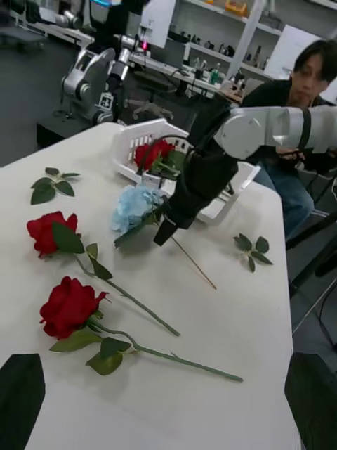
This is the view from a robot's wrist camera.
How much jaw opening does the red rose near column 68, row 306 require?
My estimate is 6.0 cm.
